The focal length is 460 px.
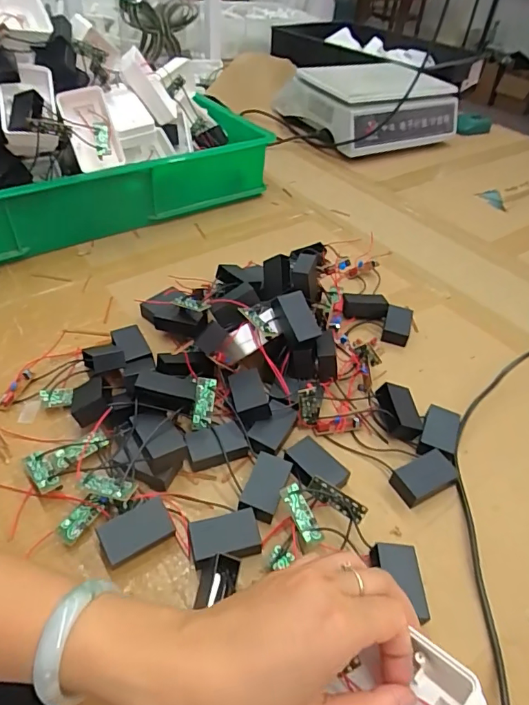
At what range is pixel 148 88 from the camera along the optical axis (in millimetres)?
624

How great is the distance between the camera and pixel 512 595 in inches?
13.01

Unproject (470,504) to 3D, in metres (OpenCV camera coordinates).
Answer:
(0.168, 0.124, 0.377)

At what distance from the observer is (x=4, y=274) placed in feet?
1.841

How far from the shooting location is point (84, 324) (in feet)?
1.656

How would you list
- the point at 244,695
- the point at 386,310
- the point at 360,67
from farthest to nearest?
1. the point at 360,67
2. the point at 386,310
3. the point at 244,695

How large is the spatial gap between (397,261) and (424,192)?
0.274 m

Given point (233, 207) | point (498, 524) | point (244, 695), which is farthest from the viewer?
point (233, 207)

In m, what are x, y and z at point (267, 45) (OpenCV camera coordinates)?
(0.009, -0.908, 1.371)

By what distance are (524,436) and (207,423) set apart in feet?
0.958

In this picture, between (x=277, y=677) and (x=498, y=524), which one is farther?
(x=498, y=524)

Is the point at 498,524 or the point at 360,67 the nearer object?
the point at 498,524

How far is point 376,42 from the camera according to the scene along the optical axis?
50.49 inches

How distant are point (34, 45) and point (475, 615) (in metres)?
0.704

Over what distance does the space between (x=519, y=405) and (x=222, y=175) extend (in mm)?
503

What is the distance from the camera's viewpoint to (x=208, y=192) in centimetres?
68.8

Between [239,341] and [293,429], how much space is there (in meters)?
0.094

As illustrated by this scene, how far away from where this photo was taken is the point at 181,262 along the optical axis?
0.602 m

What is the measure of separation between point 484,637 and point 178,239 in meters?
0.540

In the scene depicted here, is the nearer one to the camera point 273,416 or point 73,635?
point 73,635

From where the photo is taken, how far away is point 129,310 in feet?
1.687

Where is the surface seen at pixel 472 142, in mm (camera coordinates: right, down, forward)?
(456, -461, 1021)

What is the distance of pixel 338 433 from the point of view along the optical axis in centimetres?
42.1
